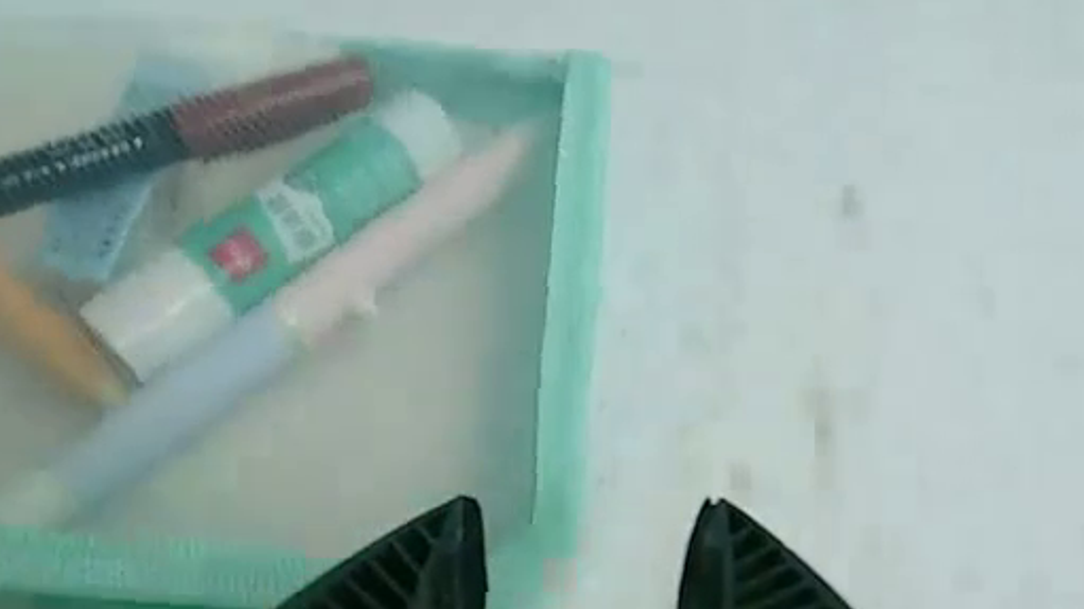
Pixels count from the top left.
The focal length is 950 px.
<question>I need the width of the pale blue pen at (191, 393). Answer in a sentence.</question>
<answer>From the image, the width of the pale blue pen at (191, 393) is estimated at 0.6 inches.</answer>
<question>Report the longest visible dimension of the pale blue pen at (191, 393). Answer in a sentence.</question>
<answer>The overall length of the pale blue pen at (191, 393) works out to 5.6 inches.</answer>
